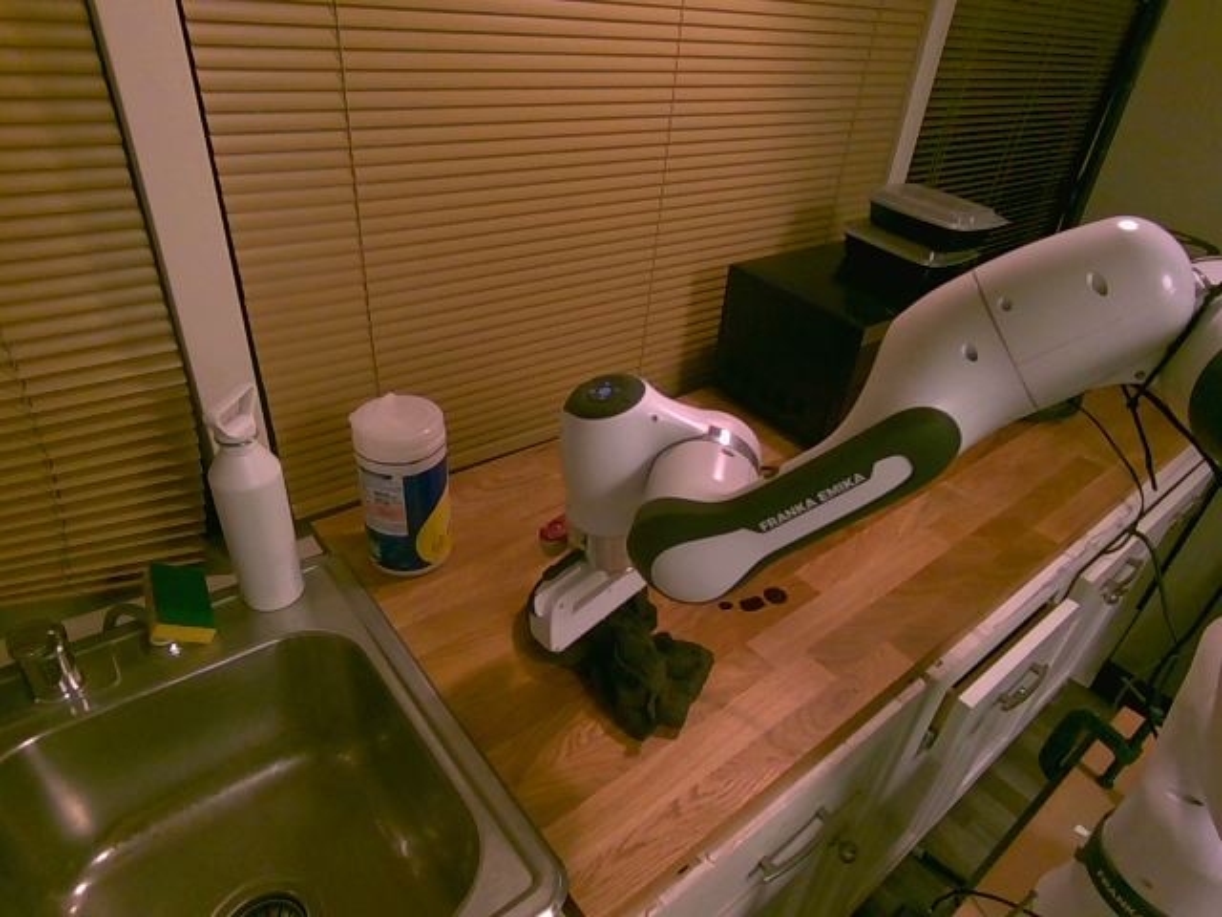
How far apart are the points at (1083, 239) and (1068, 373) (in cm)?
8.5
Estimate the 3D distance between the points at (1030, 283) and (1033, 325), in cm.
2.8
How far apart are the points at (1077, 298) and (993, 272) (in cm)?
5.6
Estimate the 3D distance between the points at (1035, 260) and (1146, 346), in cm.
8.7
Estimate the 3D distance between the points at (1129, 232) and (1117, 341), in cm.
6.7
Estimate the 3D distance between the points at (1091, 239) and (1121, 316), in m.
0.053
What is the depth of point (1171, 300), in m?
0.464
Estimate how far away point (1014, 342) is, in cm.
49.4
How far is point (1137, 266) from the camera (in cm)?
46.3
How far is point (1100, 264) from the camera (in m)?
0.472
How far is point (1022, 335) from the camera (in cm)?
49.1
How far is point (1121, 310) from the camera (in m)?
0.469
